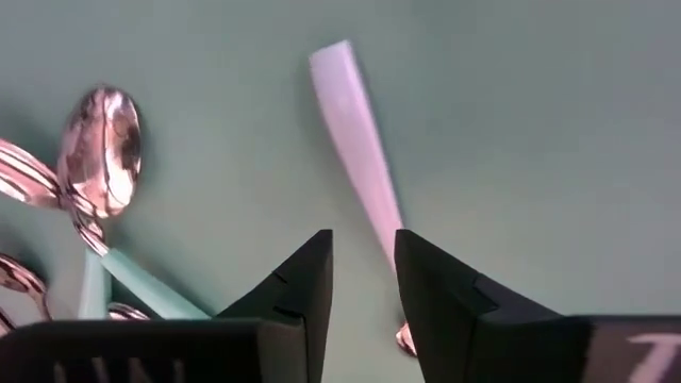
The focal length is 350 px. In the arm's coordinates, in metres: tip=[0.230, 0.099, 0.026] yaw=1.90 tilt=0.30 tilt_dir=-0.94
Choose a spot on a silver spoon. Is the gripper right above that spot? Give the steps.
Silver spoon: at (100, 157)
Spot straight below the gripper: (390, 200)
Gap right in the picture ~ -0.120 m
Gap up in the picture ~ 0.013 m
Picture right, in the arm's axes = (cos(yaw), sin(yaw)) = (cos(1.90), sin(1.90)) = (-0.323, 0.946)
Picture up, in the arm's axes = (-sin(yaw), cos(yaw)) = (-0.946, -0.323)
Move = gap right * picture right + gap up * picture up = -0.120 * (-0.323, 0.946) + 0.013 * (-0.946, -0.323) = (0.026, -0.118) m
Goal = tip + move = (0.230, 0.099) + (0.026, -0.118) = (0.256, -0.019) m
Length of the move = sqrt(0.026**2 + (-0.118)**2) = 0.121 m
Lined up (within 0.02 m)? 0.121 >= 0.02, so no
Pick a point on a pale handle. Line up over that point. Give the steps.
Pale handle: at (160, 297)
Spot straight below the gripper: (390, 200)
Gap right in the picture ~ -0.111 m
Gap up in the picture ~ -0.062 m
Picture right, in the arm's axes = (cos(yaw), sin(yaw)) = (cos(1.90), sin(1.90)) = (-0.323, 0.946)
Picture up, in the arm's axes = (-sin(yaw), cos(yaw)) = (-0.946, -0.323)
Move = gap right * picture right + gap up * picture up = -0.111 * (-0.323, 0.946) + (-0.062) * (-0.946, -0.323) = (0.095, -0.085) m
Goal = tip + move = (0.230, 0.099) + (0.095, -0.085) = (0.325, 0.014) m
Length of the move = sqrt(0.095**2 + (-0.085)**2) = 0.127 m
Already lined up (within 0.02 m)? 0.127 >= 0.02, so no
